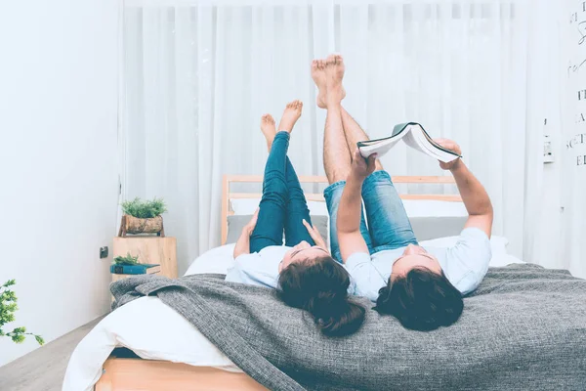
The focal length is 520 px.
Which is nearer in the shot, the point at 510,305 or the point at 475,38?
the point at 510,305

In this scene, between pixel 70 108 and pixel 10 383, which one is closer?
pixel 10 383

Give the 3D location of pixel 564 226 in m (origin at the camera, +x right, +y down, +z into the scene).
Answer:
(1.73, 0.20, 3.28)

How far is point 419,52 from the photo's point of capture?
3.39 m

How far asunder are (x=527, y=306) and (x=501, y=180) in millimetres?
2265

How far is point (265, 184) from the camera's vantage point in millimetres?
2189

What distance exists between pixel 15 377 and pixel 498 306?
183 centimetres

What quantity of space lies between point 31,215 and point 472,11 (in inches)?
114

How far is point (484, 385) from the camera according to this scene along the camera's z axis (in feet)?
3.54

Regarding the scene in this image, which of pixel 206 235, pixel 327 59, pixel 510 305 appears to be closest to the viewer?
pixel 510 305

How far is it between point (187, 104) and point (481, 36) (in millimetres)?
1986

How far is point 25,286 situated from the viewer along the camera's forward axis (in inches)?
93.9

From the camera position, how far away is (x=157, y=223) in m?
3.12

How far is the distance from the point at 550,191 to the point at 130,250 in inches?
106

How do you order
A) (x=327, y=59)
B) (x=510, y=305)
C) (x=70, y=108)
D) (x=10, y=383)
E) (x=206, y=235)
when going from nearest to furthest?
(x=510, y=305), (x=10, y=383), (x=327, y=59), (x=70, y=108), (x=206, y=235)

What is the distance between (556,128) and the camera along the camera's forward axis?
3.34 metres

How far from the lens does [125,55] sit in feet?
11.4

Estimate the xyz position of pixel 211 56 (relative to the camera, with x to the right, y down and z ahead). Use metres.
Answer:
(-0.55, -0.93, 3.46)

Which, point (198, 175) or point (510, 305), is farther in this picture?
point (198, 175)

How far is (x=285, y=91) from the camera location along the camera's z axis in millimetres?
3432

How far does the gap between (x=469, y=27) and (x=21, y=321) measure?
3075mm

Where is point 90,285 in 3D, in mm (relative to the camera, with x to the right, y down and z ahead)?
(-1208, 538, 3070)

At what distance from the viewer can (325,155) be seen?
7.23ft
